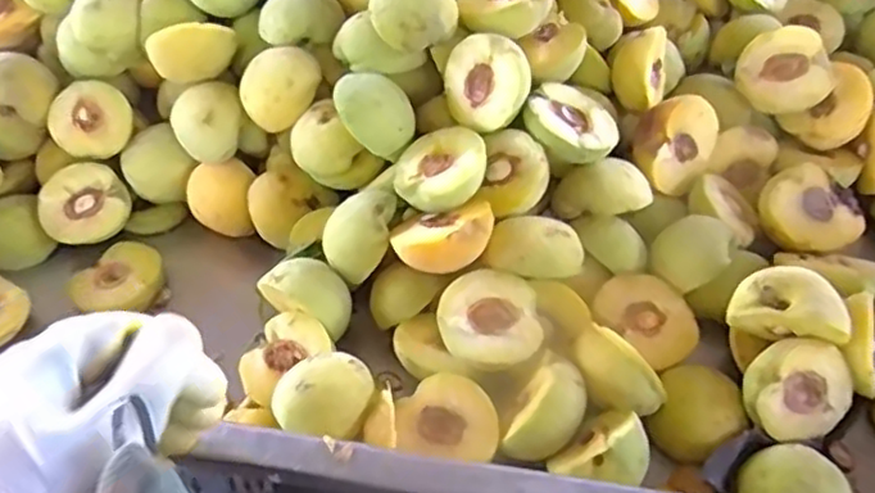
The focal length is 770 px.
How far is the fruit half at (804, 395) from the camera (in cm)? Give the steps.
Opposite edges: (742, 389), (853, 389)
True size ≈ 6.0 cm
Apparent size = 853 − 742 = 111 px
Distance = focal length × true size ÷ apparent size = 770 × 6.0 ÷ 111 = 41.6 cm
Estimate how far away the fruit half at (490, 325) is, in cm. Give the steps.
Opposite edges: (436, 318), (538, 319)
True size ≈ 5.9 cm
Apparent size = √((538 − 436)² + (319 − 318)²) = 102 px
Distance = focal length × true size ÷ apparent size = 770 × 5.9 ÷ 102 = 44.5 cm
